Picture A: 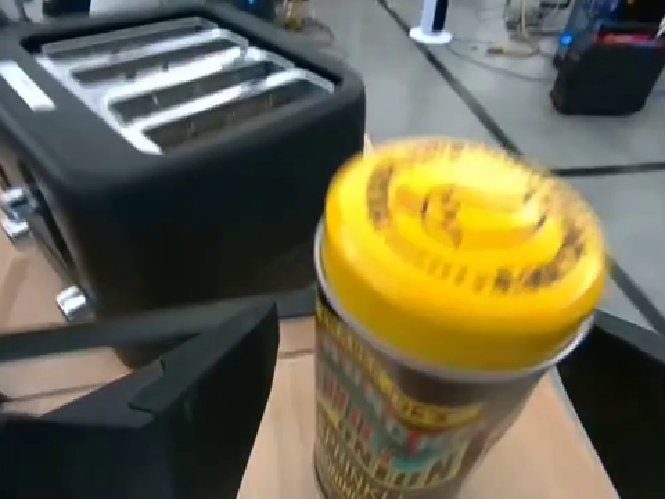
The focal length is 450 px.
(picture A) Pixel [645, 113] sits 236.5 cm from the camera.
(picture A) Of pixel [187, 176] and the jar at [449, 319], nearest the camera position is the jar at [449, 319].
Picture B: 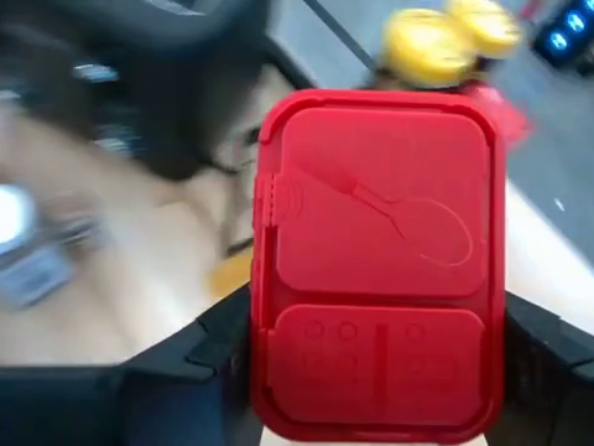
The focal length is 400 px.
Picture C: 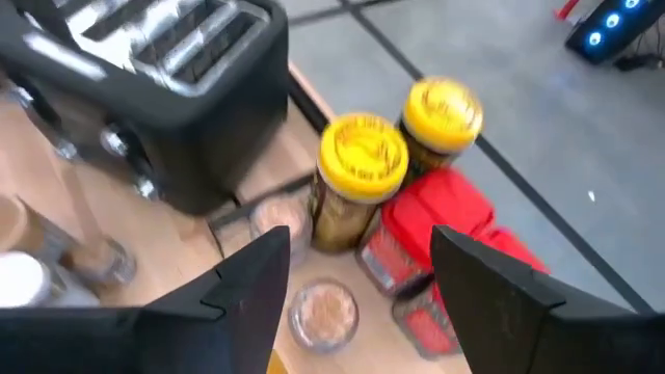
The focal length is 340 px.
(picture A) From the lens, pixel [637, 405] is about 7.2 cm away.
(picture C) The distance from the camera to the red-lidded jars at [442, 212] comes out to 19.9 cm.
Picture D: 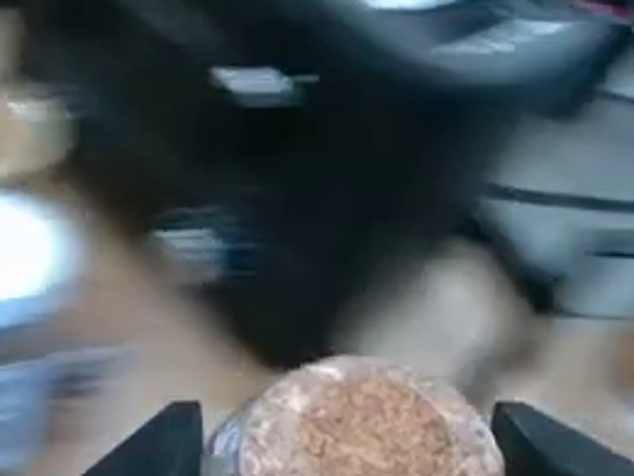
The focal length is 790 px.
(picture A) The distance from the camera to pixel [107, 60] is 34.6 cm.
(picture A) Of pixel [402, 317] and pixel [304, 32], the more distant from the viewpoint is pixel [304, 32].
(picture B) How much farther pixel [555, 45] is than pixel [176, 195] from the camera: 169.0 cm.
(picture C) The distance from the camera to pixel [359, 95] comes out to 161.8 cm.
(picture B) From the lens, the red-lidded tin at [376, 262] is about 7.5 cm away.
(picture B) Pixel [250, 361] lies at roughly 7.6 cm from the camera.
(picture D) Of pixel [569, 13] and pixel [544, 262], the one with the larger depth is pixel [544, 262].
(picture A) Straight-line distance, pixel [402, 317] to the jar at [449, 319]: 0.7 cm.
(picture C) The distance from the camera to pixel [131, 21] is 34.1 cm.
